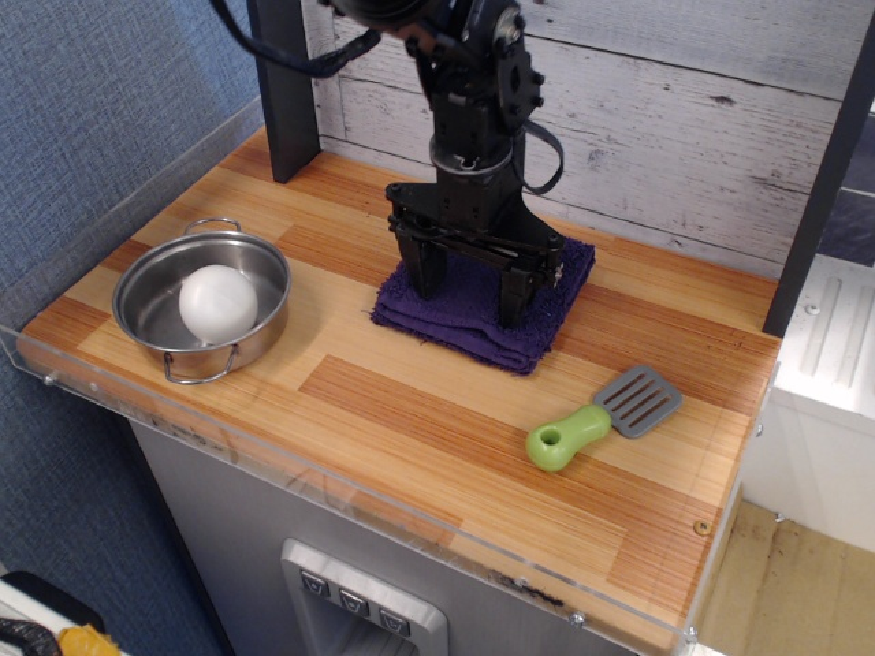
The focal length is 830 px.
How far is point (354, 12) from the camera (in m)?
0.29
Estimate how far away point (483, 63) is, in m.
0.34
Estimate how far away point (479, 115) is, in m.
0.37
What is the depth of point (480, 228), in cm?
42.1
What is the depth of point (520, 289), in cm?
43.3
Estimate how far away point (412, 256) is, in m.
0.46
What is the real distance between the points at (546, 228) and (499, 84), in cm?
9.5
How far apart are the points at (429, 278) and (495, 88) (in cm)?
15.1
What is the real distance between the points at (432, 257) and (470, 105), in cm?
12.4
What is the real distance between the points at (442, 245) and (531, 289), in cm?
5.6
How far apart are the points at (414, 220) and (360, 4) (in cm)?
18.0
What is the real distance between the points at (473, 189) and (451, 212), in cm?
2.4
